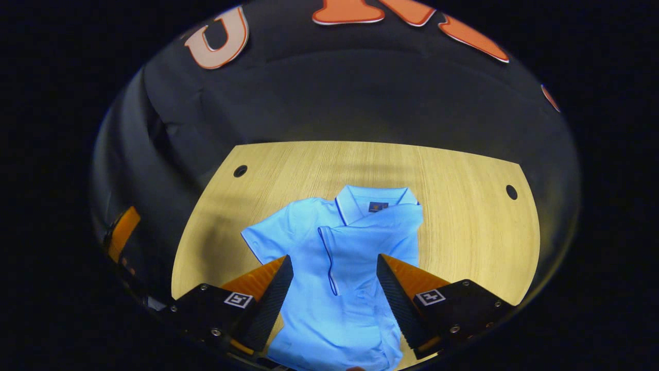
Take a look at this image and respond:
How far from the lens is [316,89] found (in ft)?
0.96

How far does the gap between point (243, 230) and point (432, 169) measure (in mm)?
508

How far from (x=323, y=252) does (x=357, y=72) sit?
15.34 inches

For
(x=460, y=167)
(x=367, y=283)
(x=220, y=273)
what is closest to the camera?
(x=367, y=283)

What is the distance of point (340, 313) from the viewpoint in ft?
0.69

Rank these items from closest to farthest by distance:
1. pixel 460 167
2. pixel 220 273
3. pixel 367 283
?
1. pixel 367 283
2. pixel 220 273
3. pixel 460 167

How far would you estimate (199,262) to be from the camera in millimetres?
312

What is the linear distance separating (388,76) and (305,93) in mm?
187

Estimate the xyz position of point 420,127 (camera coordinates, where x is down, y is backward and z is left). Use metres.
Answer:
(-0.174, -0.333, -0.221)

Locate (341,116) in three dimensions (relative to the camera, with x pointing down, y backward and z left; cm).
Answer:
(-20.4, -36.6, -2.7)

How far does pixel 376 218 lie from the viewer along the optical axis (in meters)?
0.30

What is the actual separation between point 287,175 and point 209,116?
337 mm

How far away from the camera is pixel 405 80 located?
0.22m

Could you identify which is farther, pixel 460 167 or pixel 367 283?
pixel 460 167

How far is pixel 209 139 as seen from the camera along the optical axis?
44.7 cm

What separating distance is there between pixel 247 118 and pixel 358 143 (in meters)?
0.34

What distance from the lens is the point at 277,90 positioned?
0.31 m

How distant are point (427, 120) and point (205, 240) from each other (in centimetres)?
68.5

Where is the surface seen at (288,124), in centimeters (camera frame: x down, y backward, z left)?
(-21.2, -42.7, 12.0)

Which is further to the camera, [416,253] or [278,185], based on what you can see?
[278,185]

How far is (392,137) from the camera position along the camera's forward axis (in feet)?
1.33

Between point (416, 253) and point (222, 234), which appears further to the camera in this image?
point (222, 234)

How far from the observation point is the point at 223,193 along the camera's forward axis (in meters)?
0.44
